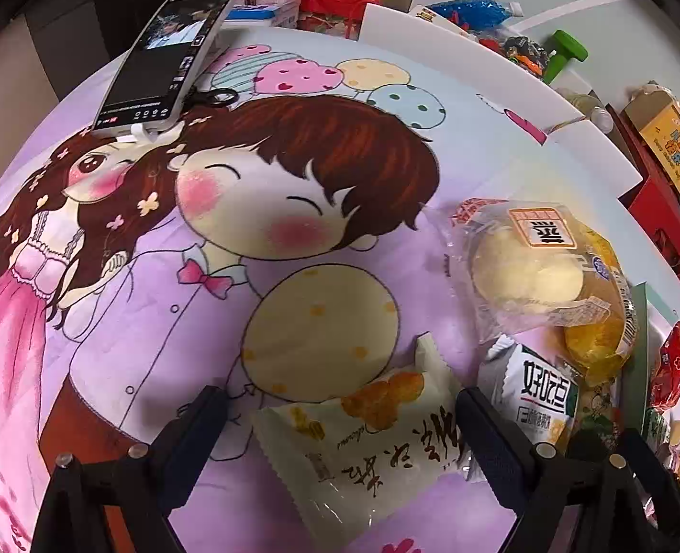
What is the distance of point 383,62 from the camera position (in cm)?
21.1

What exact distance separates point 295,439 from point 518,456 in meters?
0.072

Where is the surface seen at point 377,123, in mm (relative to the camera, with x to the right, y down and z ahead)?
(24, -100, 173)

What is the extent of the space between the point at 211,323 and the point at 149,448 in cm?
5.9

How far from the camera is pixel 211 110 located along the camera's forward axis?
160mm

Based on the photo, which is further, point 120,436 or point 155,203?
point 155,203

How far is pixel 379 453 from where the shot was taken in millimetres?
89

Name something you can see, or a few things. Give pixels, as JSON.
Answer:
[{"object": "phone", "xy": [167, 51]}]

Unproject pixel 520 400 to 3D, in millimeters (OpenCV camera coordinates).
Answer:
(72, 47, 93)

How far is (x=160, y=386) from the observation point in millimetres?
101

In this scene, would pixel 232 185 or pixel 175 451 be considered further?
pixel 232 185

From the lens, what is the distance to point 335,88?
18.4 centimetres

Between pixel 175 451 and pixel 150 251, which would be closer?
pixel 175 451

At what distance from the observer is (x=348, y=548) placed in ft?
0.284

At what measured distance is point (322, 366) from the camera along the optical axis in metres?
0.114

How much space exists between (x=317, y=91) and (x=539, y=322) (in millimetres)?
197

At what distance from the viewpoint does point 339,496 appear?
0.082 m

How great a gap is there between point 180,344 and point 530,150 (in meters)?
0.288
